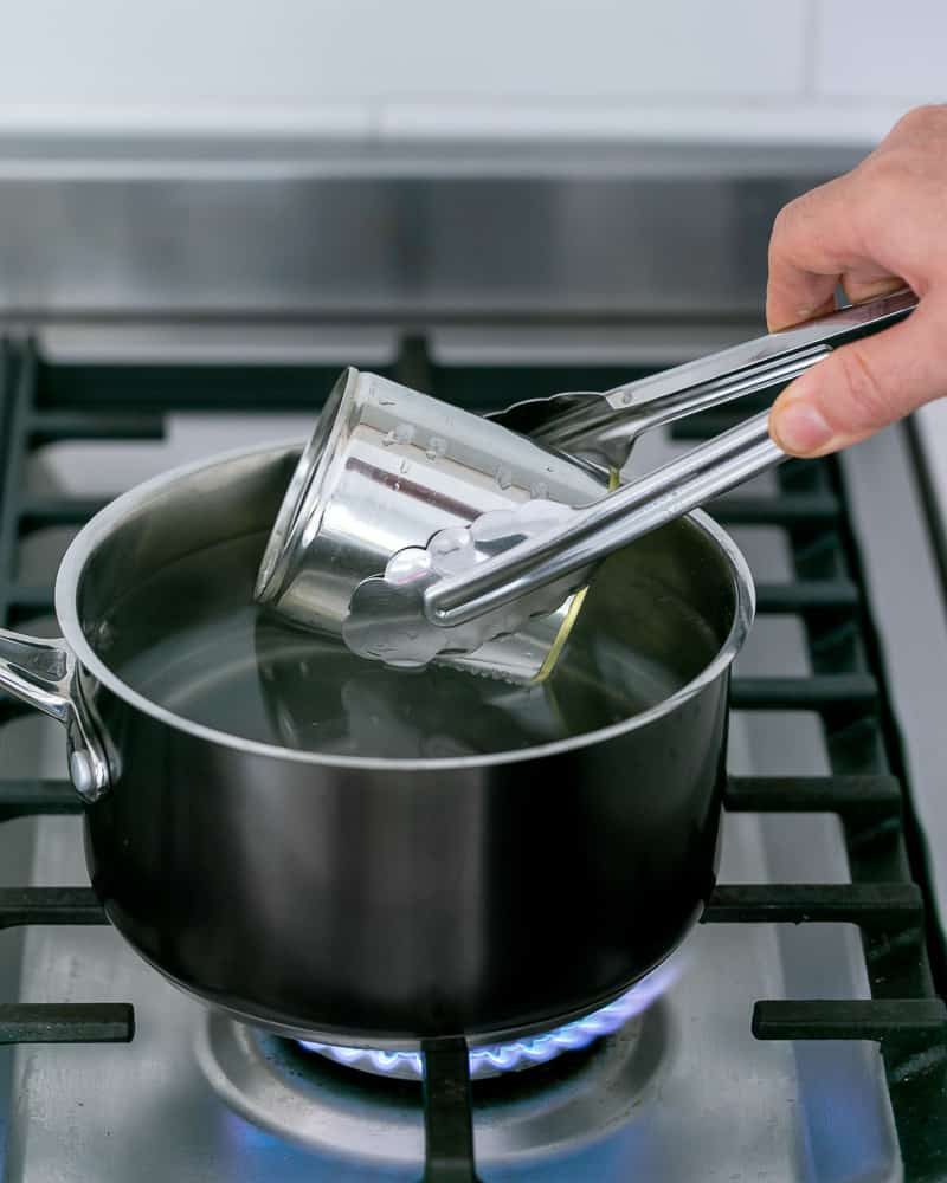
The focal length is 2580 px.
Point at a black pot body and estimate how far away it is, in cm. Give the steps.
Pixel: (408, 874)
Endpoints: (96, 884), (712, 865)
Size in pixels = √((712 − 96)² + (884 − 865)²) = 616 px
Actual size ≈ 17.3 cm
Depth = focal length × actual size / size in pixels = 2580 × 17.3 / 616 = 72.5 cm
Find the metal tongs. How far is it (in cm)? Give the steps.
Pixel: (566, 536)
Endpoints: (353, 650), (907, 290)
Size in pixels = √((907 − 353)² + (650 − 290)²) = 661 px
Actual size ≈ 20.4 cm
Depth = focal length × actual size / size in pixels = 2580 × 20.4 / 661 = 79.6 cm
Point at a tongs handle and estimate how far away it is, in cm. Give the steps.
Pixel: (672, 477)
Endpoints: (445, 626), (907, 289)
Size in pixels = √((907 − 445)² + (626 − 289)²) = 572 px
Actual size ≈ 17.0 cm
Depth = focal length × actual size / size in pixels = 2580 × 17.0 / 572 = 76.7 cm
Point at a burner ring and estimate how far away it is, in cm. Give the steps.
Pixel: (399, 1120)
Endpoints: (211, 1085), (637, 1096)
Size in pixels = √((637 − 211)² + (1096 − 1085)²) = 426 px
Actual size ≈ 13.1 cm
Depth = focal length × actual size / size in pixels = 2580 × 13.1 / 426 = 79.3 cm
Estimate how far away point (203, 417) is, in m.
1.144
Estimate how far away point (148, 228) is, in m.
1.168
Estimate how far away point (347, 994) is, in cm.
72.6
